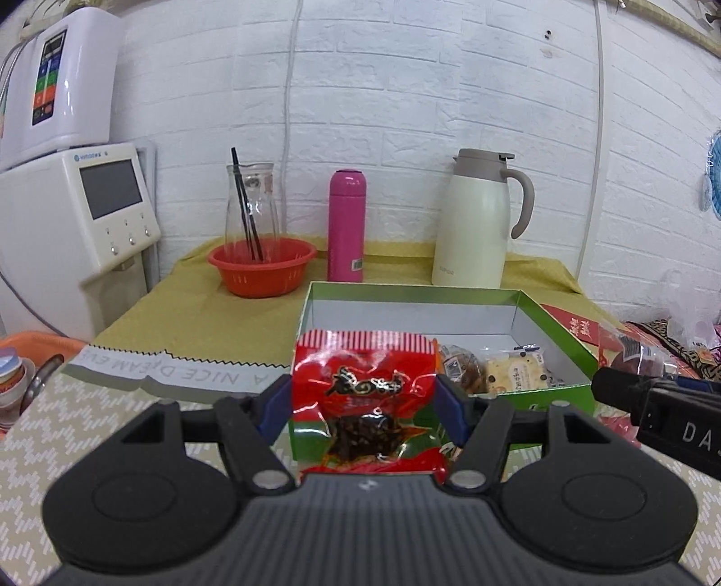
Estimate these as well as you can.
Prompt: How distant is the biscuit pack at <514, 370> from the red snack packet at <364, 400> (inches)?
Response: 7.8

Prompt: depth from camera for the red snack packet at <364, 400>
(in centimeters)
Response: 13.7

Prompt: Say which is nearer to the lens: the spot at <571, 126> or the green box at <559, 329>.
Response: green box at <559, 329>

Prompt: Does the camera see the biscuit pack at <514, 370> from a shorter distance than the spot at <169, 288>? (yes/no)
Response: yes

